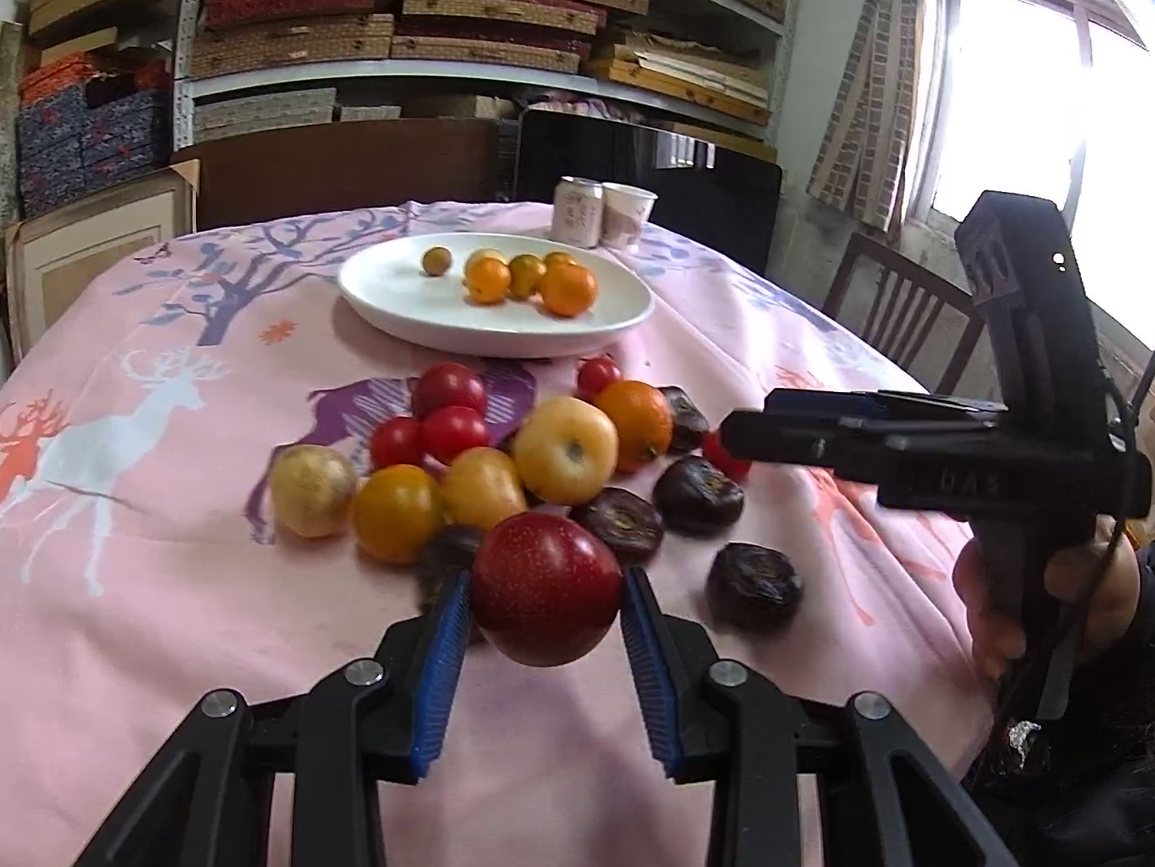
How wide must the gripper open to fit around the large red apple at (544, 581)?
3.6 cm
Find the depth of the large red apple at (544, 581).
10.7 cm
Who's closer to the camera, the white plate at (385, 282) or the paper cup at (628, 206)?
The white plate
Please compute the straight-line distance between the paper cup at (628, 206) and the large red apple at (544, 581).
59.8 cm
